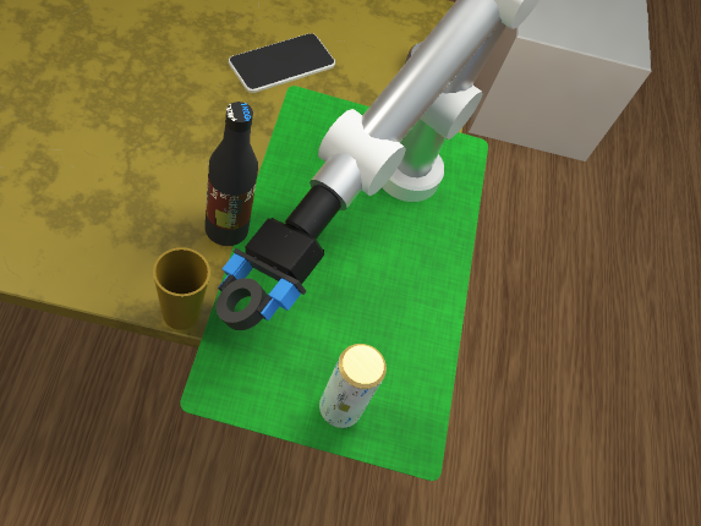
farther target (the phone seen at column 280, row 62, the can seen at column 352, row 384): The phone
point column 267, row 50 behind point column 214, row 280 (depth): 22.5 centimetres
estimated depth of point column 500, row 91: 222.4 centimetres
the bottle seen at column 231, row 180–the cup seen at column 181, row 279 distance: 13.9 centimetres
